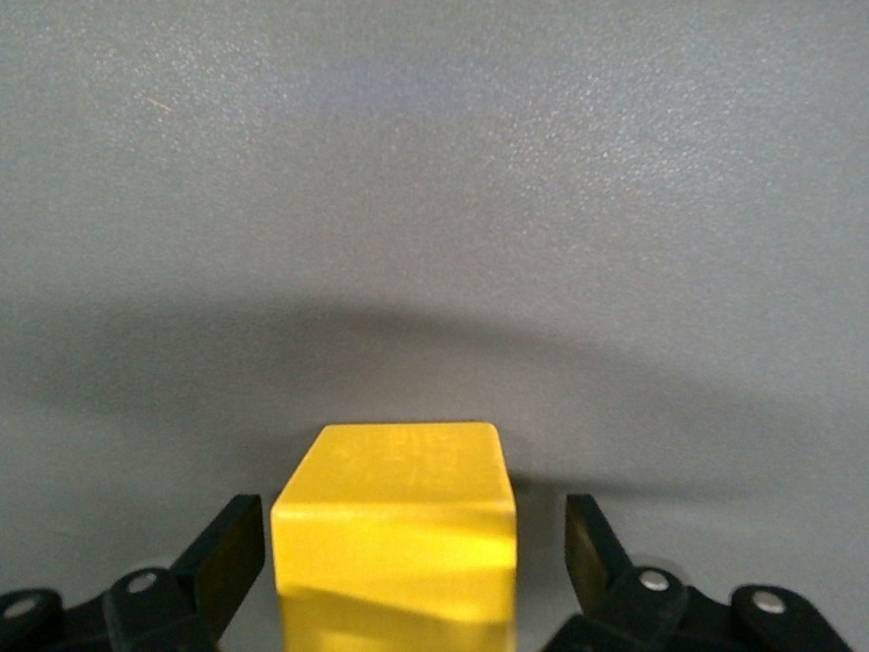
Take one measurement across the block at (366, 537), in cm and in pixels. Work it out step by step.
Actual size ≈ 4.7 cm
Edges: (273, 537), (515, 537)
Size in pixels = 515 - 273 = 242 px
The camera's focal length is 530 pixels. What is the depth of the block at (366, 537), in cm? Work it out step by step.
Depth = focal length * actual size / size in pixels = 530 * 4.7 / 242 = 10.3 cm
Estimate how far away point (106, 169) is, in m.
0.14
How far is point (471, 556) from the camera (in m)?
0.10
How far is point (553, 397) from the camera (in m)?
0.15
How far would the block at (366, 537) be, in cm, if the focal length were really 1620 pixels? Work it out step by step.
Depth = focal length * actual size / size in pixels = 1620 * 4.7 / 242 = 31.5 cm
